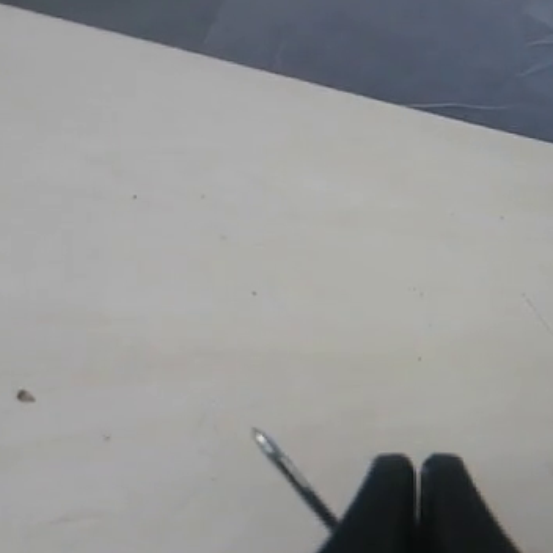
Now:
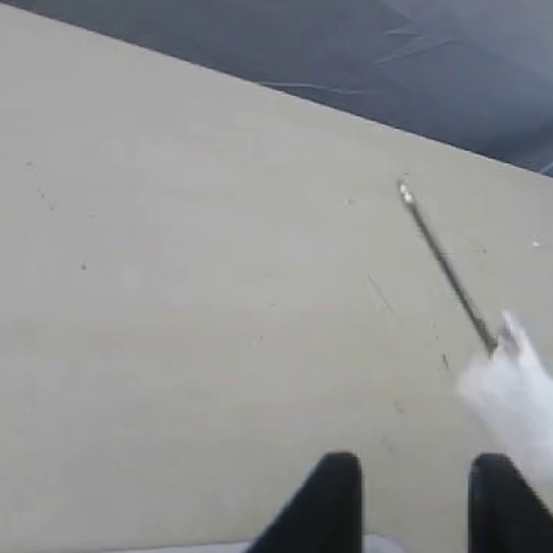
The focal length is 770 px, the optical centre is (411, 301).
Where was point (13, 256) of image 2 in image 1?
[190, 285]
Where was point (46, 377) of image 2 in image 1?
[223, 401]
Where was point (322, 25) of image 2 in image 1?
[465, 43]
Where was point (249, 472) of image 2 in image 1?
hidden
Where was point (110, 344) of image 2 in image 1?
[279, 368]
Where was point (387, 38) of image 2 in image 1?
[530, 50]
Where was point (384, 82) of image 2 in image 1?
[527, 95]
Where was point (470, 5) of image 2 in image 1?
out of view
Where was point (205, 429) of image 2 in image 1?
[370, 451]
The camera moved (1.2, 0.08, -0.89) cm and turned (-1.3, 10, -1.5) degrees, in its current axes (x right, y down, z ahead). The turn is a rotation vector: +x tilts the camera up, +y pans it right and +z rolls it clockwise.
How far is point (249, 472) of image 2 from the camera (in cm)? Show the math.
In image 1: hidden, so can't triangulate
Depth ≈ 34.4 cm
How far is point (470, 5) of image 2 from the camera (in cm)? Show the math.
In image 1: out of view, so can't triangulate
Depth ≈ 65.2 cm
